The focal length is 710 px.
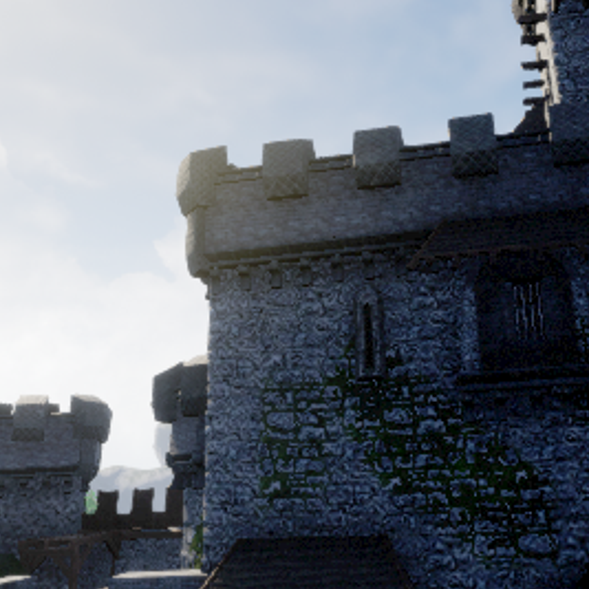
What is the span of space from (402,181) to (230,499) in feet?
35.1

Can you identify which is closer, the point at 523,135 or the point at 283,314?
the point at 523,135

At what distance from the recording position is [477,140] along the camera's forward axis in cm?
2035

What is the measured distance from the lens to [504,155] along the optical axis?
20515 millimetres

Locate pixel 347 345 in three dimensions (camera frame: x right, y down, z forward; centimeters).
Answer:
(169, 146, 2140)

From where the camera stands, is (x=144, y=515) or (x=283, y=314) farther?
(x=144, y=515)

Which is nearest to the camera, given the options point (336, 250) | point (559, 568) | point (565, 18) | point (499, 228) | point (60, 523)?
point (559, 568)

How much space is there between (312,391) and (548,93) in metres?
17.3

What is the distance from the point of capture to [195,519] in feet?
91.7

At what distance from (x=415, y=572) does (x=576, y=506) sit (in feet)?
15.4

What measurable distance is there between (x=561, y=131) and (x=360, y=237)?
22.3 feet

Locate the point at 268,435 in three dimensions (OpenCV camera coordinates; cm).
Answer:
(-63, 408, 2165)

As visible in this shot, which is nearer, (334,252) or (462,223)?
(462,223)

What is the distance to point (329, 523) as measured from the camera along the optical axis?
20.5 m

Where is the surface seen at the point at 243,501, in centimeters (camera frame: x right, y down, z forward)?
(-130, 590, 2149)

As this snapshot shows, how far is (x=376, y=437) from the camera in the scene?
20.5 metres

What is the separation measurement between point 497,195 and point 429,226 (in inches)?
88.8

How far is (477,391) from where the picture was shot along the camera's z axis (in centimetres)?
1942

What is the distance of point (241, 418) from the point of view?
72.3 ft

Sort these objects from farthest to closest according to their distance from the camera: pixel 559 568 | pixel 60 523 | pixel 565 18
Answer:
1. pixel 60 523
2. pixel 565 18
3. pixel 559 568

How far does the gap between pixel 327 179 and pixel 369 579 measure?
38.0 feet

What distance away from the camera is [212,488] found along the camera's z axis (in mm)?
21928

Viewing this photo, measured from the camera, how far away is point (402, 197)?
21335 millimetres
